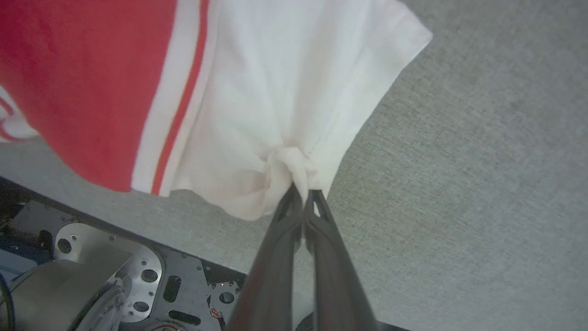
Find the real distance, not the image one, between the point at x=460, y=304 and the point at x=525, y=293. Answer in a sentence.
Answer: The real-world distance between the point at x=460, y=304 and the point at x=525, y=293 is approximately 1.7 inches.
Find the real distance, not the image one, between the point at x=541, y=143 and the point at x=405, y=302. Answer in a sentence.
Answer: The real-world distance between the point at x=541, y=143 and the point at x=405, y=302 is approximately 4.3 inches.
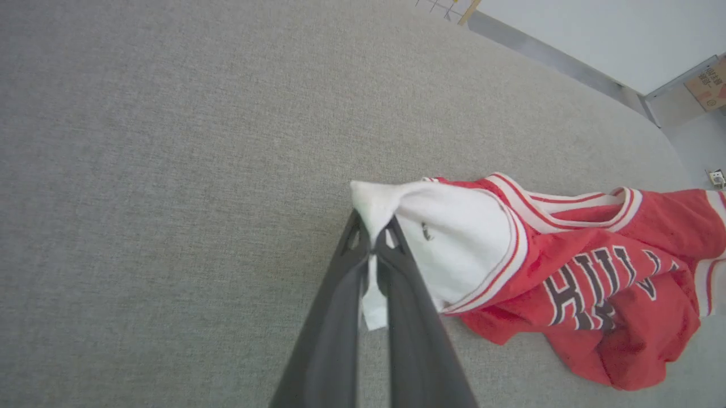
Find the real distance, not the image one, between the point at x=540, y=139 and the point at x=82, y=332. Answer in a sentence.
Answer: The real-world distance between the point at x=540, y=139 and the point at x=82, y=332 is approximately 16.3 inches.
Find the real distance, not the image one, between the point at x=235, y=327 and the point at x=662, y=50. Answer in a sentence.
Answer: The real-world distance between the point at x=235, y=327 and the point at x=662, y=50 is approximately 69.3 inches.
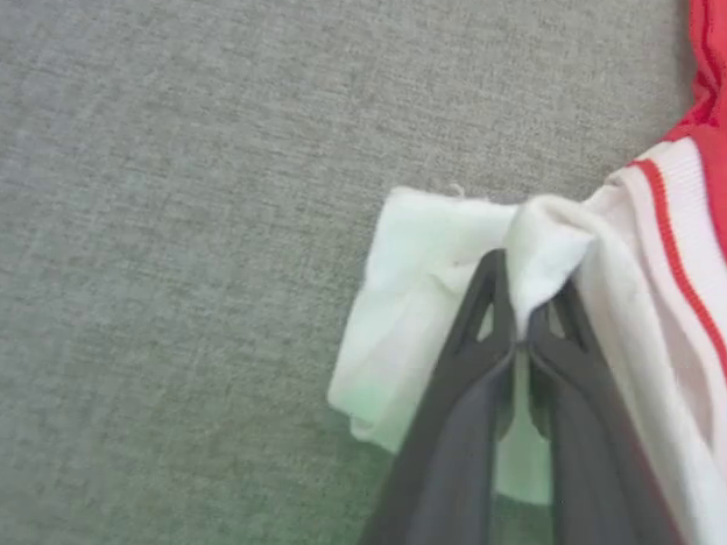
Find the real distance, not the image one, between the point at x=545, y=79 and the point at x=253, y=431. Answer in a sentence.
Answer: The real-world distance between the point at x=545, y=79 and the point at x=253, y=431 is approximately 3.9 inches.
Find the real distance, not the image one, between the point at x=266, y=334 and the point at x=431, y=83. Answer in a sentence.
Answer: The real-world distance between the point at x=266, y=334 and the point at x=431, y=83 is approximately 2.6 inches.
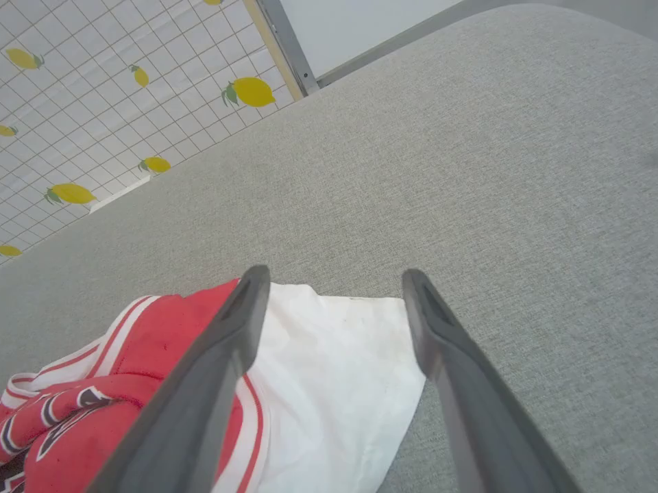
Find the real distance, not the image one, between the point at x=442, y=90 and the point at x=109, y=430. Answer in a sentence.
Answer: The real-world distance between the point at x=442, y=90 and the point at x=109, y=430 is approximately 13.5 inches.
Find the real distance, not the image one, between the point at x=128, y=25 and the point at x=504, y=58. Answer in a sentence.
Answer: The real-world distance between the point at x=128, y=25 and the point at x=504, y=58 is approximately 29.5 inches.
